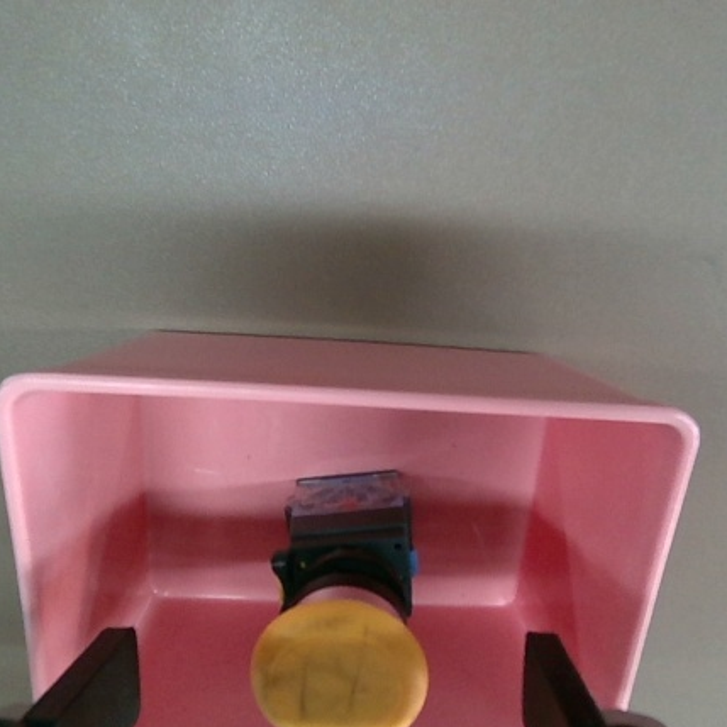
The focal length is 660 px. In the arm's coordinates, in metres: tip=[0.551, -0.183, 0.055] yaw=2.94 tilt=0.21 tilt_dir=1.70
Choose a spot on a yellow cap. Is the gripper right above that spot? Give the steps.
Yellow cap: pixel (339, 673)
Where the gripper would land: (337, 648)
Offset right in the image: about 0.001 m
Offset up in the image: about 0.011 m, ignoring height (the point only appears below the landing spot because of the viewpoint)
Image right, in the arm's axes = (cos(yaw), sin(yaw)) = (cos(2.94), sin(2.94)) = (-0.980, 0.200)
Image up, in the arm's axes = (-sin(yaw), cos(yaw)) = (-0.200, -0.980)
Move = offset right * image right + offset up * image up = 0.001 * (-0.980, 0.200) + 0.011 * (-0.200, -0.980) = (-0.003, -0.011) m
Goal = tip + move = (0.551, -0.183) + (-0.003, -0.011) = (0.548, -0.194) m
Distance to move = sqrt((-0.003)^2 + (-0.011)^2) = 0.011 m
Lined up (within 0.02 m)? 0.011 < 0.02, so yes
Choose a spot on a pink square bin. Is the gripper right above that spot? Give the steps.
Pink square bin: pixel (151, 456)
Where the gripper would land: (337, 648)
Offset right in the image: about -0.055 m
Offset up in the image: about 0.031 m
Image right, in the arm's axes = (cos(yaw), sin(yaw)) = (cos(2.94), sin(2.94)) = (-0.980, 0.200)
Image up, in the arm's axes = (-sin(yaw), cos(yaw)) = (-0.200, -0.980)
Move = offset right * image right + offset up * image up = -0.055 * (-0.980, 0.200) + 0.031 * (-0.200, -0.980) = (0.048, -0.041) m
Goal = tip + move = (0.551, -0.183) + (0.048, -0.041) = (0.599, -0.224) m
Distance to move = sqrt(0.048^2 + (-0.041)^2) = 0.063 m
Lined up (within 0.02 m)? 0.063 >= 0.02, so no
